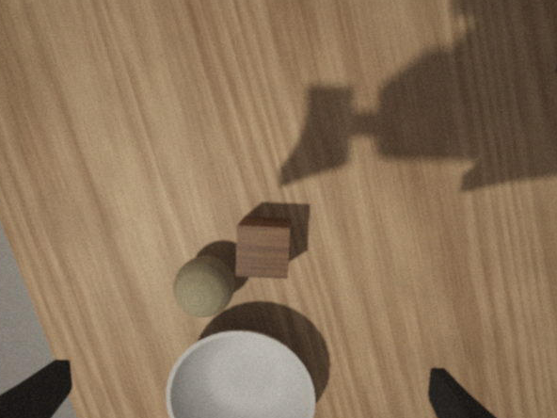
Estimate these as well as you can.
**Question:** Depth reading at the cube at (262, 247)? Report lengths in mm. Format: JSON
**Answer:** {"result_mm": 203}

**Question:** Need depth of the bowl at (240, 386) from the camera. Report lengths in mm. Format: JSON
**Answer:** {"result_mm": 251}

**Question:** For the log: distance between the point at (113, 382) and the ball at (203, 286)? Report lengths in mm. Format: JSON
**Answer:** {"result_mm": 133}

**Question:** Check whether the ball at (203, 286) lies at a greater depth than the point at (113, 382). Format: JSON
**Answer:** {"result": false}

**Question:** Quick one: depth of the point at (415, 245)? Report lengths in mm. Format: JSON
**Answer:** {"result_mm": 231}

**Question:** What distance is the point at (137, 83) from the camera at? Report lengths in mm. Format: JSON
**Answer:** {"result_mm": 223}

